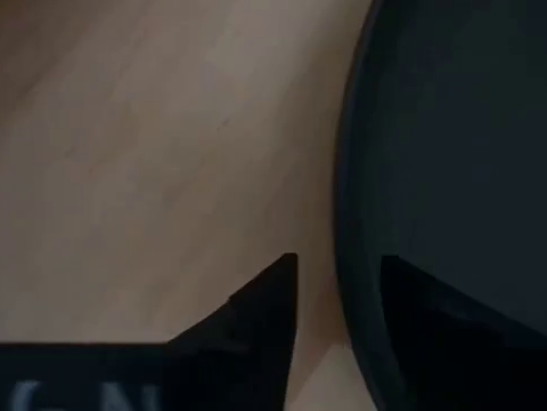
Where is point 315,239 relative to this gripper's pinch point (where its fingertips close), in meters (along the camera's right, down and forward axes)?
(-0.007, -0.009, 0.011)

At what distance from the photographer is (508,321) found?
0.207 feet

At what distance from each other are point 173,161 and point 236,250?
0.032 m

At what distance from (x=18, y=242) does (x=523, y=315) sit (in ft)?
0.562

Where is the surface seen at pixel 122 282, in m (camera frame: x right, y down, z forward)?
(-0.042, 0.022, 0.108)

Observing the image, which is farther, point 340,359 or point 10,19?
point 340,359

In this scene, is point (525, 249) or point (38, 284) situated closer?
point (38, 284)

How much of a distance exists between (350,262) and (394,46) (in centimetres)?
7.1

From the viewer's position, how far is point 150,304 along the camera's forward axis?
111 mm

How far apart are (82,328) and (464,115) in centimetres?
13.8

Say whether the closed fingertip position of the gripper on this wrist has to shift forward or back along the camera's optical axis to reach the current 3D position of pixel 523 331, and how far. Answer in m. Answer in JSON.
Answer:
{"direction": "back", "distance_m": 0.048}

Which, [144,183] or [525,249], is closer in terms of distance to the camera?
[144,183]

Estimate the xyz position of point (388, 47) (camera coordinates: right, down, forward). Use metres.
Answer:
(0.036, -0.050, 0.113)

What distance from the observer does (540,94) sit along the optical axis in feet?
0.427

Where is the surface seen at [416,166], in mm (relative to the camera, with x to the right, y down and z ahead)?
(49, -13, 122)

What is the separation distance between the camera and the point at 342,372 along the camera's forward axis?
0.420 feet

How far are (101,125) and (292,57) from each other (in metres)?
0.057

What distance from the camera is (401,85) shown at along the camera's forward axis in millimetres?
118

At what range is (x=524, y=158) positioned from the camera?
0.131 m

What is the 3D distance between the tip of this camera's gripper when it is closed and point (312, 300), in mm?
19

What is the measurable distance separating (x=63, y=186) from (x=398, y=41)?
0.107 m

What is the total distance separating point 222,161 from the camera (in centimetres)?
11.1

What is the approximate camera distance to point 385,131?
4.64 inches

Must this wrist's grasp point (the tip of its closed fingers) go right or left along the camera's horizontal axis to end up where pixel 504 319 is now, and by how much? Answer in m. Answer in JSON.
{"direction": "right", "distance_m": 0.022}

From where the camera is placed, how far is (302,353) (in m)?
0.124
